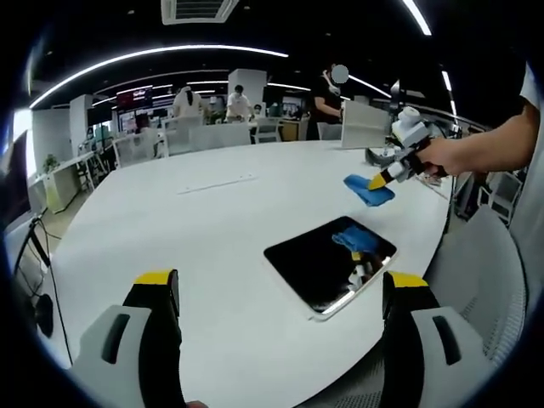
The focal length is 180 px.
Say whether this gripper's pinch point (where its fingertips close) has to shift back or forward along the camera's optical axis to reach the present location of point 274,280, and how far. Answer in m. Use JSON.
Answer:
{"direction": "forward", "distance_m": 0.143}

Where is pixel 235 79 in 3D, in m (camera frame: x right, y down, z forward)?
(-1.278, -3.576, 4.288)

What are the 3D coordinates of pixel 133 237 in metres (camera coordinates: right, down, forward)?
(-0.357, 0.088, 0.328)

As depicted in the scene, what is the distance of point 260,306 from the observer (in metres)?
0.225

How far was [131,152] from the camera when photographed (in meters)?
1.462

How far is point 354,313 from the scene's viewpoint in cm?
20.7

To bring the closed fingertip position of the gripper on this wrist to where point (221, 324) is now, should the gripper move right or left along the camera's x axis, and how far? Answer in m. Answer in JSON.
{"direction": "left", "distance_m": 0.075}

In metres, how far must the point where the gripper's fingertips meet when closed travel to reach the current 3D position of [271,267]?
0.178

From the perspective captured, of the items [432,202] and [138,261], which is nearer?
[138,261]

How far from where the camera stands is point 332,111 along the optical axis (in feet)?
5.260

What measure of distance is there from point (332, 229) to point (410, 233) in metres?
0.218

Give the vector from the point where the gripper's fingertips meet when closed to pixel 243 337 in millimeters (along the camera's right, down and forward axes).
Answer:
(-43, 123, 56)

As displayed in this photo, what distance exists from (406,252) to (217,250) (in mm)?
397

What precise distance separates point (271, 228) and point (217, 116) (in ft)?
10.666

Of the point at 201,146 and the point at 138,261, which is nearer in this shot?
the point at 138,261

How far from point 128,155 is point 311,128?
2.075 m

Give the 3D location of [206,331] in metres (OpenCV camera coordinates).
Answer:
(-0.095, 0.172, 0.180)

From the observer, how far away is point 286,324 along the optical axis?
0.655ft

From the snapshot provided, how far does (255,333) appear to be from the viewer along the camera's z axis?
0.186m

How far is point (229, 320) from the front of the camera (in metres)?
0.201

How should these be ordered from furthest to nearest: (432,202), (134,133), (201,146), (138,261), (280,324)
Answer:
(134,133) > (201,146) > (432,202) > (138,261) > (280,324)

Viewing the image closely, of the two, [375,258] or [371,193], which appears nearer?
[375,258]

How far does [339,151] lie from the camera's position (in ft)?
3.720

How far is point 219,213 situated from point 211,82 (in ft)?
18.509

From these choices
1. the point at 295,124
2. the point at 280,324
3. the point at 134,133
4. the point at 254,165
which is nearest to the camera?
the point at 280,324

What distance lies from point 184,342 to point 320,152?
1.113 m

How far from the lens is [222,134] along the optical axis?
1188mm
